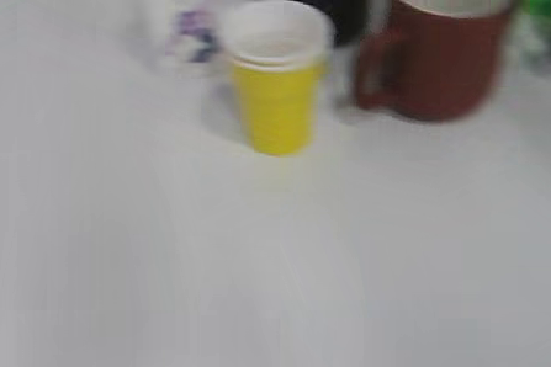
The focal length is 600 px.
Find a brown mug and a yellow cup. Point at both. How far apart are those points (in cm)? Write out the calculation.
Brown mug: at (439, 56), depth ≈ 41.0 cm
Yellow cup: at (279, 73), depth ≈ 37.4 cm
Offset across the image ≈ 11.1 cm
Depth offset = 41.0 − 37.4 = 3.6 cm
Total distance = √(offset across the image² + depth offset²) = √(11.1² + 3.6²) = 11.7 cm
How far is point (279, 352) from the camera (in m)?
0.328
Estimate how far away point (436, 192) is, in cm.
40.3
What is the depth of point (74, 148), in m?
0.446
